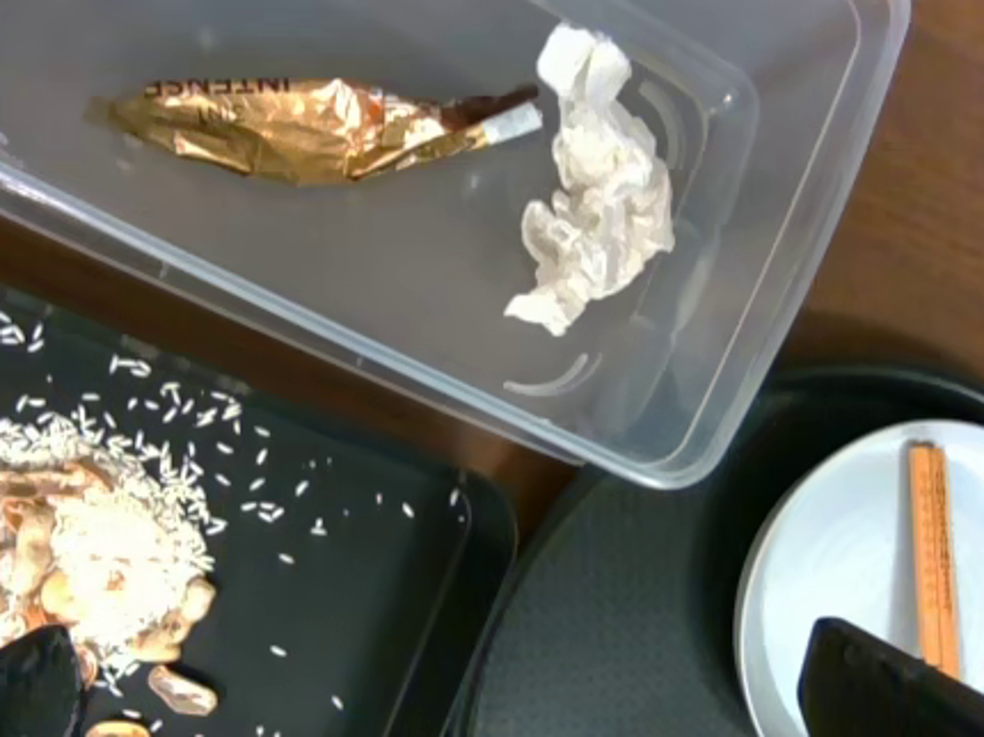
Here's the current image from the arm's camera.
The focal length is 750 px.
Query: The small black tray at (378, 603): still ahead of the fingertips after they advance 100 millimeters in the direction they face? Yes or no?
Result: Yes
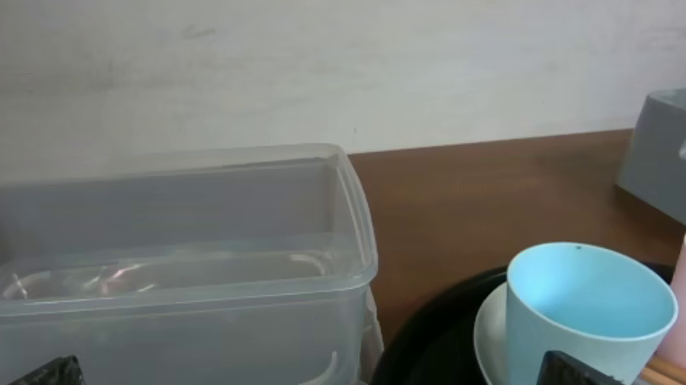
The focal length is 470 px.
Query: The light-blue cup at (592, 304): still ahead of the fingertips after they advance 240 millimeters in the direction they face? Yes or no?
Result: No
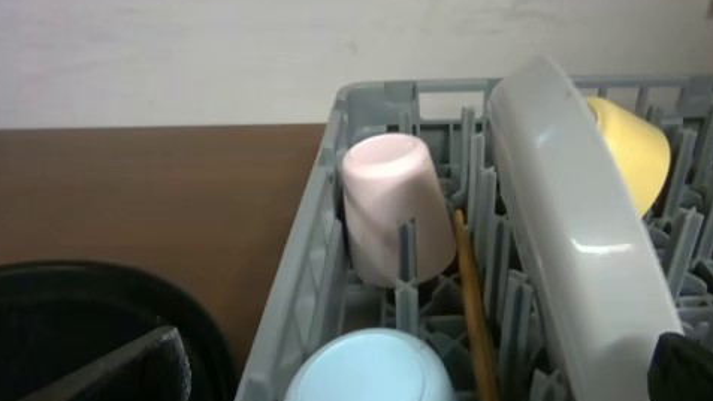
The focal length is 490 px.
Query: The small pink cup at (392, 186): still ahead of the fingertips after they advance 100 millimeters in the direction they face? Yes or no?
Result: Yes
